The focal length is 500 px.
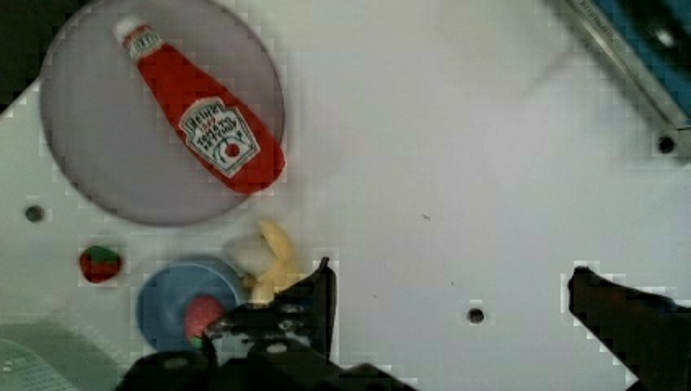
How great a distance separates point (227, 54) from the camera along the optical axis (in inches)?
17.73

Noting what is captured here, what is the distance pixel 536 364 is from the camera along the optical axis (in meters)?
0.480

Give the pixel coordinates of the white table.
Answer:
[447,163]

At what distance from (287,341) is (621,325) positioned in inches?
3.78

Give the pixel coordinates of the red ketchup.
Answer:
[204,123]

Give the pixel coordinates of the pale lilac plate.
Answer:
[98, 123]

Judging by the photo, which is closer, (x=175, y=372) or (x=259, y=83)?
(x=175, y=372)

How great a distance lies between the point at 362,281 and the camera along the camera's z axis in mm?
482

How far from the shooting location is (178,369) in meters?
0.093

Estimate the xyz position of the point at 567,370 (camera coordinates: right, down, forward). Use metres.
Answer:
(0.204, 0.171, 0.480)

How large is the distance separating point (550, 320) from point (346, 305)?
0.194 meters

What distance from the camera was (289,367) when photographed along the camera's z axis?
95mm

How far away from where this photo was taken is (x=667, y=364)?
0.121 meters

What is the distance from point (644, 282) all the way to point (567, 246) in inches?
3.11

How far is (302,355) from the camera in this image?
3.92 inches

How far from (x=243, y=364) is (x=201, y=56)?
0.396 metres

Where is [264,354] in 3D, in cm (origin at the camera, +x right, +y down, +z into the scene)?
(-1.7, 3.2, 9.9)

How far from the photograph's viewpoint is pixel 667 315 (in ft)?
0.409
